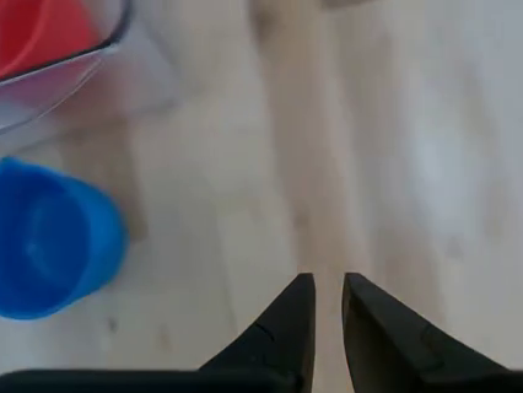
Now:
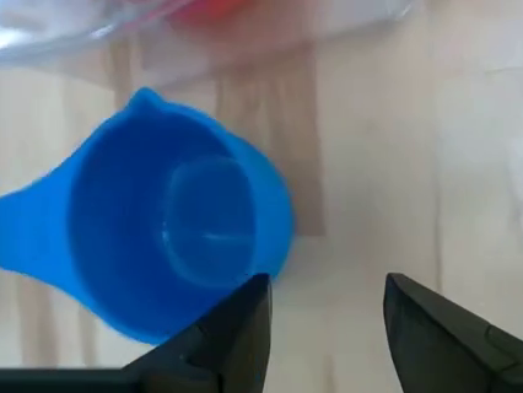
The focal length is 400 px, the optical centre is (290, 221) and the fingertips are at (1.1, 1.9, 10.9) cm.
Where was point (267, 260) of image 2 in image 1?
[103, 259]
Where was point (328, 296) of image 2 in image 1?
[154, 280]
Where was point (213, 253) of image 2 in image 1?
[60, 260]
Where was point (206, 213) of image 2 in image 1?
[60, 237]
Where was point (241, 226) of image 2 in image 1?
[80, 241]
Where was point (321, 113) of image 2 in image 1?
[137, 161]
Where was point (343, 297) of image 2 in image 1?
[164, 279]
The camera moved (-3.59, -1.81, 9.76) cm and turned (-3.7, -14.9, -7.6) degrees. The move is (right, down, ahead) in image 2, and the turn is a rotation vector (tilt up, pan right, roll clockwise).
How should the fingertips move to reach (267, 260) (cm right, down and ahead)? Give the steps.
Same point in image 1: (103, 259)
Lens distortion: small
Corrected for the turn = (103, 259) rotated by (3.7, 14.9, 7.6) degrees = (217, 215)
Shift in x = 217 - 267 = -50 px
Pixels from centre = 217 - 290 = -73 px
Depth = (focal length * move right - pixels from centre * move ahead) / shift = (400 * (-3.59) - (-73) * 9.76) / (-50) = (-1436 - (-712.48)) / (-50) = -723.52 / (-50) = 14.5 cm
Right of the camera = (x - centre x) * depth / focal length = (267 - 290) * 14.5 / 400 = -0.8 cm
Down from the camera = (y - centre y) * depth / focal length = (260 - 221) * 14.5 / 400 = 1.4 cm
Offset = (right, down, depth) - fingertips = (-0.8, 1.4, 14.5) - (1.1, 1.9, 10.9) = (-1.9, -0.5, 3.6) cm
Between the fingers? no
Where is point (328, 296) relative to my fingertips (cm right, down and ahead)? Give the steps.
Same point in image 1: (154, 280)
Lens distortion: small
Corrected for the turn = (154, 280) rotated by (3.7, 14.9, 7.6) degrees = (259, 241)
Shift in x = 259 - 328 = -69 px
Pixels from centre = 259 - 290 = -31 px
Depth = (focal length * move right - pixels from centre * move ahead) / shift = (400 * (-3.59) - (-31) * 9.76) / (-69) = (-1436 - (-302.56)) / (-69) = -1133.44 / (-69) = 16.4 cm
Right of the camera = (x - centre x) * depth / focal length = (328 - 290) * 16.4 / 400 = 1.6 cm
Down from the camera = (y - centre y) * depth / focal length = (296 - 221) * 16.4 / 400 = 3.1 cm
Offset = (right, down, depth) - fingertips = (1.6, 3.1, 16.4) - (1.1, 1.9, 10.9) = (0.5, 1.2, 5.5) cm
Between the fingers? no
